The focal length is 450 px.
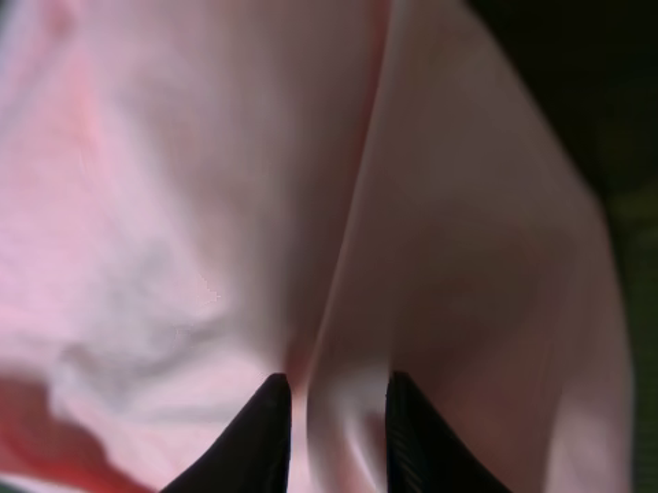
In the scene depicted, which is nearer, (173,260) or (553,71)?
(553,71)

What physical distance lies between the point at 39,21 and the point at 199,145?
68 mm

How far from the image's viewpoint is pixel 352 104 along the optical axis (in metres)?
0.14

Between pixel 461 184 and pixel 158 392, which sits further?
pixel 158 392

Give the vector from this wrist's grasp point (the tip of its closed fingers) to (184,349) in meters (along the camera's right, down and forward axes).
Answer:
(-0.057, 0.005, 0.077)

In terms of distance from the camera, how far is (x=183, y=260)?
0.535 feet

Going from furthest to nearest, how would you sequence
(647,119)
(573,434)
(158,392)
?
(158,392)
(573,434)
(647,119)

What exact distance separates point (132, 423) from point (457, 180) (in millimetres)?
162

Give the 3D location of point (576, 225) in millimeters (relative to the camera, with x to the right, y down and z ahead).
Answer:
(81, -7, 143)

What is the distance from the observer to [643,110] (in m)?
0.13

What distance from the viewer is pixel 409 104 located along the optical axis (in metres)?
0.14

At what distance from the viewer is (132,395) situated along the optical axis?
18.2 centimetres

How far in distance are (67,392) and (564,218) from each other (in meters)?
0.20

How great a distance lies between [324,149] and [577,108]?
0.08 meters

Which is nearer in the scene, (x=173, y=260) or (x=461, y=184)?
(x=461, y=184)

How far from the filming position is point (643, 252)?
0.14 m

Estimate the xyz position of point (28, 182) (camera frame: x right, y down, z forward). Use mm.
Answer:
(-111, -24, 165)

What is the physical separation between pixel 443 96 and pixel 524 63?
0.087 ft

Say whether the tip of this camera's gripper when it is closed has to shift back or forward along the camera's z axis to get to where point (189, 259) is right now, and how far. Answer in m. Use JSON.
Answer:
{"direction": "forward", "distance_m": 0.067}

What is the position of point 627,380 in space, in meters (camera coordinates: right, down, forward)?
(0.106, 0.048, 0.155)

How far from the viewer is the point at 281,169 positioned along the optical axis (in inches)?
5.90

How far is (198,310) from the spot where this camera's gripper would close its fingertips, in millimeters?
88

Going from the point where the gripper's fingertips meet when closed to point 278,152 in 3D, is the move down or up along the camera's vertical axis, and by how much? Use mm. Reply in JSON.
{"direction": "up", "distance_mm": 66}

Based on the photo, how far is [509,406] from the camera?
0.16 m

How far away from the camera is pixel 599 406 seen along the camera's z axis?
156 millimetres

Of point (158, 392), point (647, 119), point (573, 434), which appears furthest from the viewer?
point (158, 392)
